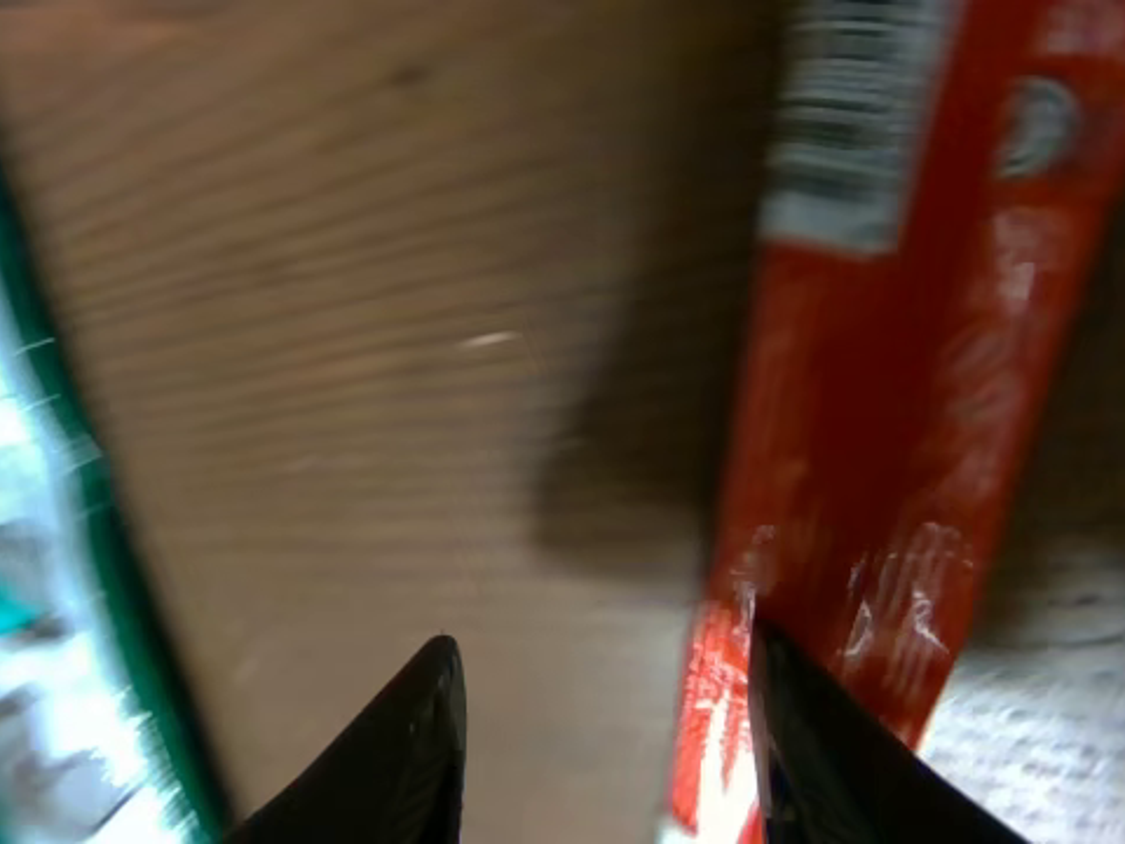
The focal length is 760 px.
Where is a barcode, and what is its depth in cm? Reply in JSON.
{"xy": [866, 43], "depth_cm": 7.1}
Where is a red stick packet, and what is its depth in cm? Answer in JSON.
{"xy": [969, 106], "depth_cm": 6.8}
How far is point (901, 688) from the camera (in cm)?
8.9
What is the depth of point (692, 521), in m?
0.100
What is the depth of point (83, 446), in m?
0.141
